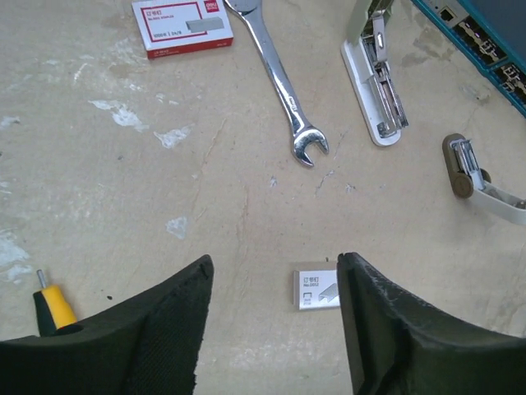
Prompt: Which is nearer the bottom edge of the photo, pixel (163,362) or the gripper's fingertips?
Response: pixel (163,362)

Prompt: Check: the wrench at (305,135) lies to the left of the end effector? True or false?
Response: false

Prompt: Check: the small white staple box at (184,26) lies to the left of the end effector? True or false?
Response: true

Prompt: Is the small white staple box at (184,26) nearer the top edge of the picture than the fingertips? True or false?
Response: true

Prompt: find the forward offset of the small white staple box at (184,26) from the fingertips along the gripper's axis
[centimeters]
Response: approximately 19.8 centimeters

